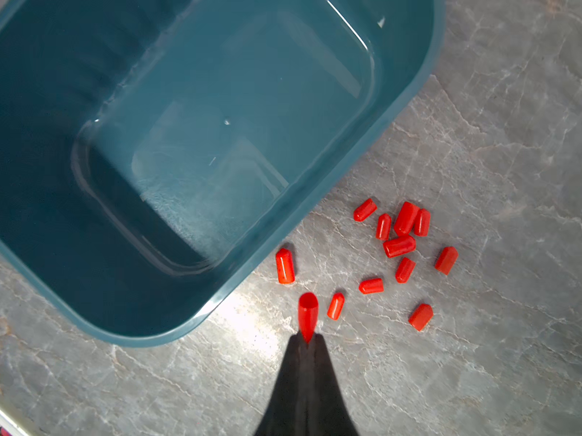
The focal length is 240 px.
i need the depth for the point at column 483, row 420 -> 0.194 m
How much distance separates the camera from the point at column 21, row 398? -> 0.207 m
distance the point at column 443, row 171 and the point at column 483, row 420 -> 0.191 m
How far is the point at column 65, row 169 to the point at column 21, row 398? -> 0.178 m
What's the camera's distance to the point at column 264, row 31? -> 0.176 m
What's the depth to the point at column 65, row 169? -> 0.177 m
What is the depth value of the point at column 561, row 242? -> 0.182 m
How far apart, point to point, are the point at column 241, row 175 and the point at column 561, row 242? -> 0.252 m
